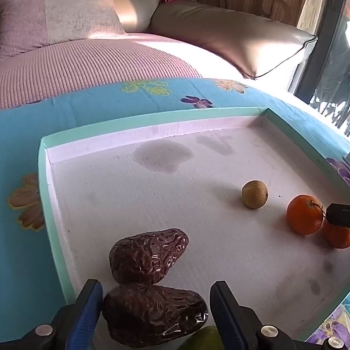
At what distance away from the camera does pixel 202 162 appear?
0.796 ft

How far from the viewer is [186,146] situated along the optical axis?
25.7 cm

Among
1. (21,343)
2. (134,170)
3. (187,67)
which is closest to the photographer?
(21,343)

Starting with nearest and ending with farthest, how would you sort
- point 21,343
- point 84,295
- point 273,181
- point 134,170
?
point 21,343, point 84,295, point 134,170, point 273,181

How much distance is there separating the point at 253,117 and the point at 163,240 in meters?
0.244

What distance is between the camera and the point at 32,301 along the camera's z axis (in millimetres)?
118

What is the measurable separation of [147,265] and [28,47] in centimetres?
72.5

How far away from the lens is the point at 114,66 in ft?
1.434

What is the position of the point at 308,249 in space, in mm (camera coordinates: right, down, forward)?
(125, 61, 187)

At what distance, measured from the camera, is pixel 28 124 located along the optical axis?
0.260 metres

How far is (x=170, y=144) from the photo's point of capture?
0.256 metres

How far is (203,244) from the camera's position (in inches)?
6.77

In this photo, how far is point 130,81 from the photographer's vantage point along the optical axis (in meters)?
0.420

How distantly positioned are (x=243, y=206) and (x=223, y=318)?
0.135 meters

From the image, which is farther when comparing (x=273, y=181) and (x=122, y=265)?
(x=273, y=181)

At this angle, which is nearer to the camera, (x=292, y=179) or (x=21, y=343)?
(x=21, y=343)

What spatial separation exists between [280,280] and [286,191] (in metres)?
0.106

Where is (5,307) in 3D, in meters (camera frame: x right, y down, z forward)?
(-0.113, 0.083, 0.109)

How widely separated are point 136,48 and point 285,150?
43.0 centimetres

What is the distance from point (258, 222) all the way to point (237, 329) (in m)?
0.138

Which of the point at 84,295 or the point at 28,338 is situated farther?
the point at 84,295

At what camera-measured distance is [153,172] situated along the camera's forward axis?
0.219 meters

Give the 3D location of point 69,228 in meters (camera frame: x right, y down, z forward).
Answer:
(-0.079, 0.038, 0.162)
